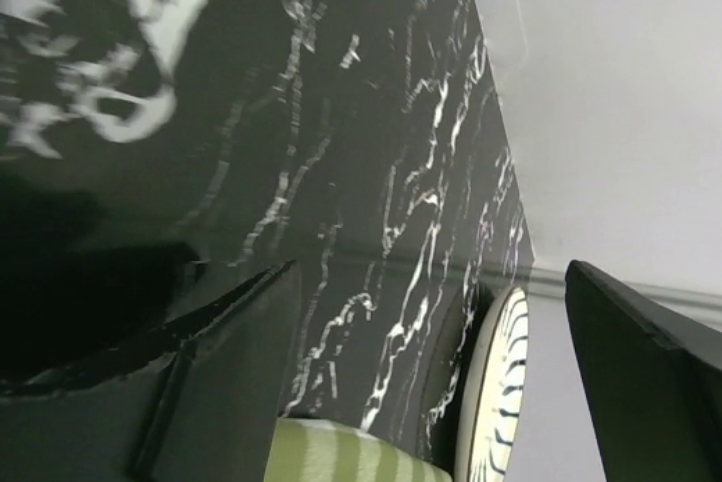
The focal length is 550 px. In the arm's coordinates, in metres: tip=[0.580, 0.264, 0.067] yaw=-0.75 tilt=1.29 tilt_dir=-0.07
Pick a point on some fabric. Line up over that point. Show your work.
Fabric: pixel (333, 475)
Going straight down, the gripper lands at: (268, 252)
Offset right in the picture ≈ 0.010 m
Offset up in the picture ≈ -0.085 m
Picture right, in the arm's axes = (cos(yaw), sin(yaw)) = (cos(-0.75), sin(-0.75)) = (0.732, -0.682)
Picture up, in the arm's axes = (-sin(yaw), cos(yaw)) = (0.682, 0.732)
Move = offset right × picture right + offset up × picture up = 0.010 × (0.732, -0.682) + (-0.085) × (0.682, 0.732) = (-0.051, -0.069) m
Target = tip + move = (0.580, 0.264) + (-0.051, -0.069) = (0.529, 0.195) m
Length of the move = √((-0.051)² + (-0.069)²) = 0.086 m
Lined up before moving (within 0.02 m)? 0.086 ≥ 0.02, so no
